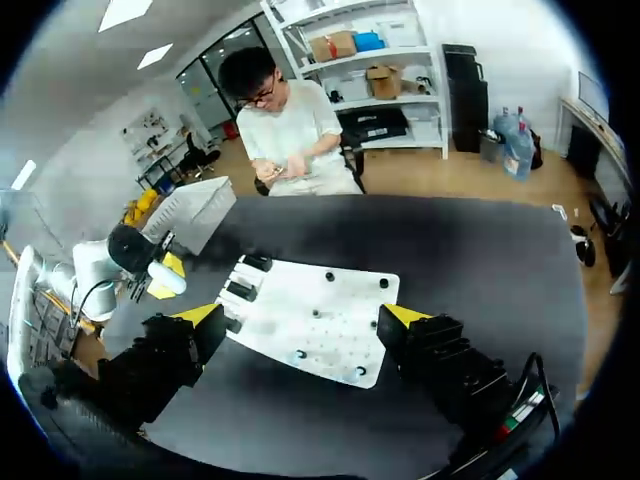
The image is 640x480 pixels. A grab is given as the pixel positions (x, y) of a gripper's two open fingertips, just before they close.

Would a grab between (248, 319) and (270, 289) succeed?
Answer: No

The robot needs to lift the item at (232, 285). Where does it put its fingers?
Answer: [[240, 304], [250, 284]]

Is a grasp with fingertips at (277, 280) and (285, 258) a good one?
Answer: No

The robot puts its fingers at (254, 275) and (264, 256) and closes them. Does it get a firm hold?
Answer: Yes

